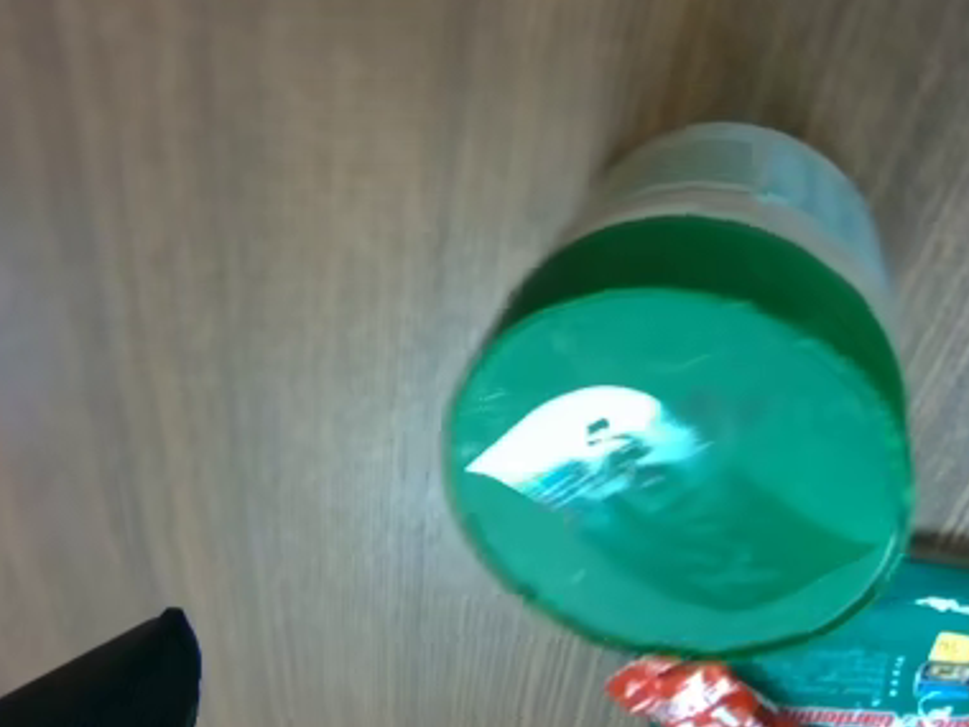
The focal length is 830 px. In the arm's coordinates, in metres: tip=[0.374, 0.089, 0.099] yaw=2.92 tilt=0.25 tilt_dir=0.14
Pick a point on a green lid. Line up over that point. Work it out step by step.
Green lid: pixel (682, 457)
Where the gripper would land: (633, 535)
Gap right in the image ≈ 0.006 m
Gap up in the image ≈ 0.013 m
Image right, in the arm's axes = (cos(yaw), sin(yaw)) = (cos(2.92), sin(2.92)) = (-0.976, 0.220)
Image up, in the arm's axes = (-sin(yaw), cos(yaw)) = (-0.220, -0.976)
Move = gap right · image right + gap up · image up = 0.006 · (-0.976, 0.220) + 0.013 · (-0.220, -0.976) = (-0.009, -0.011) m
Goal = tip + move = (0.374, 0.089) + (-0.009, -0.011) = (0.365, 0.078) m
Length of the move = √((-0.009)² + (-0.011)²) = 0.014 m
Lined up before moving (within 0.02 m)? 0.014 < 0.02, so yes
